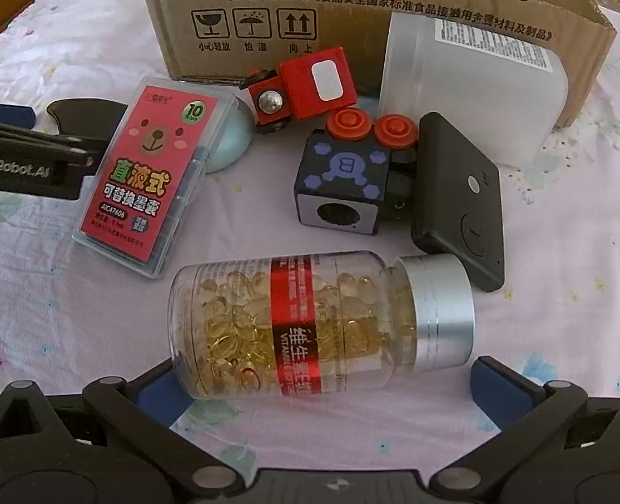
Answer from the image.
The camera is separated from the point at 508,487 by five centimetres.
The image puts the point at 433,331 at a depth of twelve centimetres.
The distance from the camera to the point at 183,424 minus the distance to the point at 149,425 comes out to seven centimetres.
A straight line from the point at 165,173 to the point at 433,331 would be twelve centimetres long.
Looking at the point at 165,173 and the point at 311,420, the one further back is the point at 165,173.
